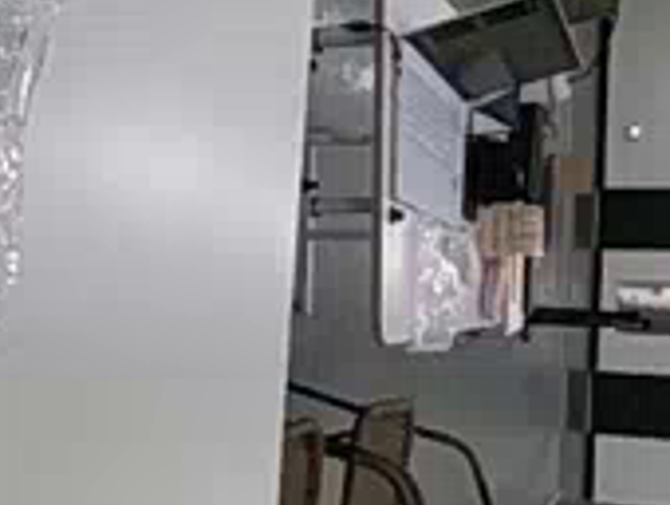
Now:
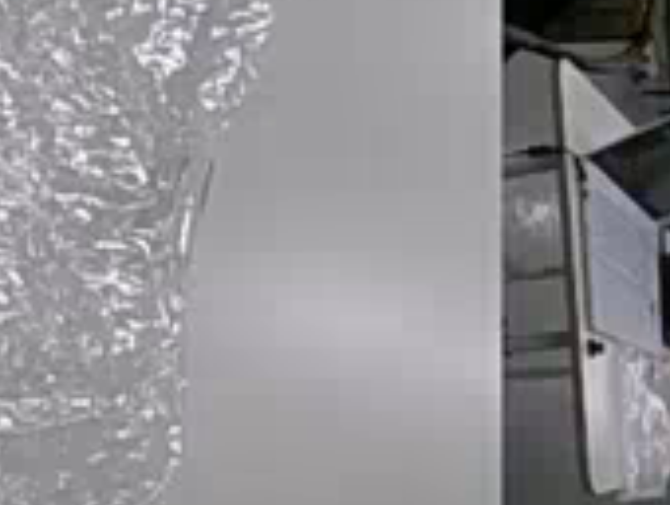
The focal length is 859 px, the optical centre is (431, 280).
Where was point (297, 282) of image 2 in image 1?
[117, 141]
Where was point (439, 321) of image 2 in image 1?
[242, 182]
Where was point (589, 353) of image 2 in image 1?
[390, 219]
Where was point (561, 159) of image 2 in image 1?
[379, 36]
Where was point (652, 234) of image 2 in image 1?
[461, 114]
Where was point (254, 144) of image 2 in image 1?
[82, 19]
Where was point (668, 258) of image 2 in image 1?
[474, 137]
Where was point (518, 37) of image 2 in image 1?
out of view
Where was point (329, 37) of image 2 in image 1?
out of view
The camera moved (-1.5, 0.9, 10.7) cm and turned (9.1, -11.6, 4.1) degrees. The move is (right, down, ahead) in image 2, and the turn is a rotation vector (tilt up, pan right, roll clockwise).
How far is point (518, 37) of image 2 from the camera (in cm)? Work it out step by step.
Same point in image 1: out of view, so can't triangulate
Depth: about 128.7 cm
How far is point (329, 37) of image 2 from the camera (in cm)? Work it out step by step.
Same point in image 1: out of view, so can't triangulate
Depth: about 45.9 cm
